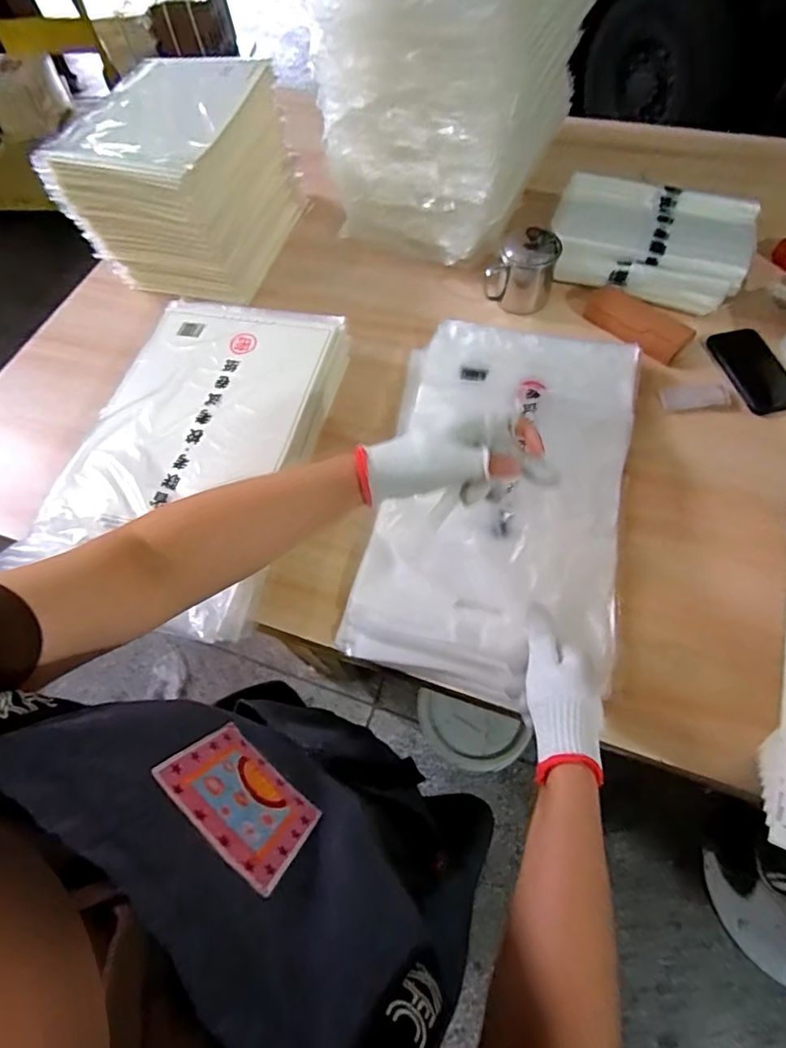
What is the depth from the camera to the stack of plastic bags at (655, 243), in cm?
79.8
